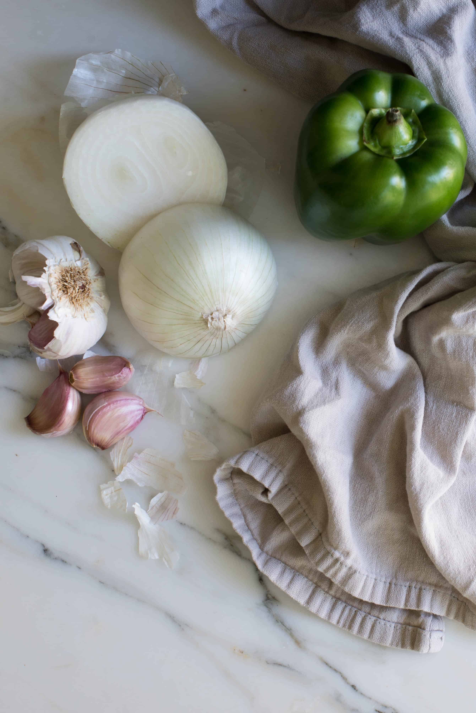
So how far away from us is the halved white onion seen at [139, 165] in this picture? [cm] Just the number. 42.8
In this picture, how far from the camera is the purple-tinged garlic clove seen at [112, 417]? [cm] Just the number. 44.9
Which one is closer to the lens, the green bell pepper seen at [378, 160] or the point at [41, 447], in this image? green bell pepper seen at [378, 160]
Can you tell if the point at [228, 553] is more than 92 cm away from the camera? No
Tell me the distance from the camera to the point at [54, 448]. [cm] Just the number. 46.6
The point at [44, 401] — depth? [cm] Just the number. 45.5
